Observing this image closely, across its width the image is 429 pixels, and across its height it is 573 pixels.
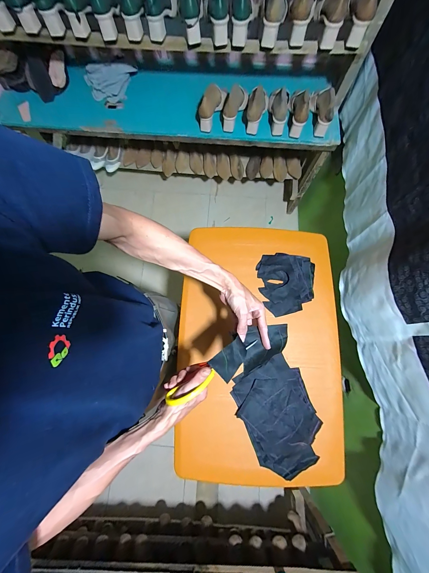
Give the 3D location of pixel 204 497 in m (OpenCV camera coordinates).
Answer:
(-0.053, 1.137, 1.206)

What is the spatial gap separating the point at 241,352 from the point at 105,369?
26.0 cm

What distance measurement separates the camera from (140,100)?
1068 millimetres

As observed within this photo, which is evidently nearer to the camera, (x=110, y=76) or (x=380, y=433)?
(x=380, y=433)

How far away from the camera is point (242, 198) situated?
1.656m

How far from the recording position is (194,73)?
1.098m

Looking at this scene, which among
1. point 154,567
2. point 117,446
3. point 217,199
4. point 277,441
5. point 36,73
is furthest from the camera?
point 217,199

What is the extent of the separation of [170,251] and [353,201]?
2.659 ft

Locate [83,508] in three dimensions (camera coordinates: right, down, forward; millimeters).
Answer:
(-200, 336, 339)

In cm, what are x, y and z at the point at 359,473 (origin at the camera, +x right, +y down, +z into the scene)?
(59.4, 76.6, 91.4)

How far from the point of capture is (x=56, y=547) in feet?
2.719

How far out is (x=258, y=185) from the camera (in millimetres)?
1661

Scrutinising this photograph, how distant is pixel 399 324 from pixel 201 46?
1.118 meters

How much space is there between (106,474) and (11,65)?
1566 millimetres

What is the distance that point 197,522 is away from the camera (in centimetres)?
101.7

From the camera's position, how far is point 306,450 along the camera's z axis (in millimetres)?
614

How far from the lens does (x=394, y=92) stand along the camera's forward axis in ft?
2.297

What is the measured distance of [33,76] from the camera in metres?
1.008

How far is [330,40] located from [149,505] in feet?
7.232

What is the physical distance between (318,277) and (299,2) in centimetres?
88.4

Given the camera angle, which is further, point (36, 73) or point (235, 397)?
point (36, 73)

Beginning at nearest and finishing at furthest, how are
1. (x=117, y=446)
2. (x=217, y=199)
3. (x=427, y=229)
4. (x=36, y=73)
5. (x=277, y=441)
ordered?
1. (x=117, y=446)
2. (x=427, y=229)
3. (x=277, y=441)
4. (x=36, y=73)
5. (x=217, y=199)

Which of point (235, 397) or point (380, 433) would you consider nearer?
point (235, 397)
